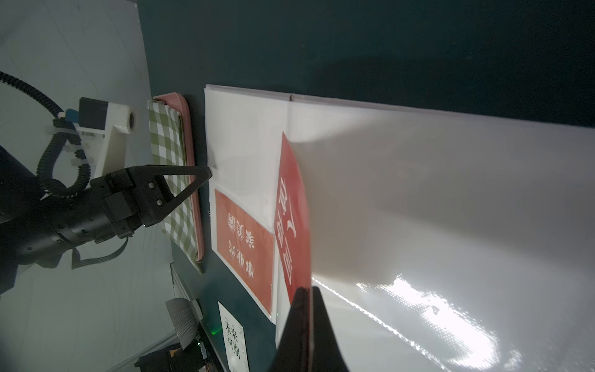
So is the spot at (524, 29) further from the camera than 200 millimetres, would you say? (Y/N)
N
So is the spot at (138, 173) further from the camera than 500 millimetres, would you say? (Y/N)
N
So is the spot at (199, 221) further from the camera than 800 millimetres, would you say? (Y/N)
N
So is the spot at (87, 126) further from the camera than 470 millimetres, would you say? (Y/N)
N
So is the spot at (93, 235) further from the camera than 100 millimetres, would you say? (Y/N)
Y
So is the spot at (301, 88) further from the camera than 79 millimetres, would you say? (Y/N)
Y
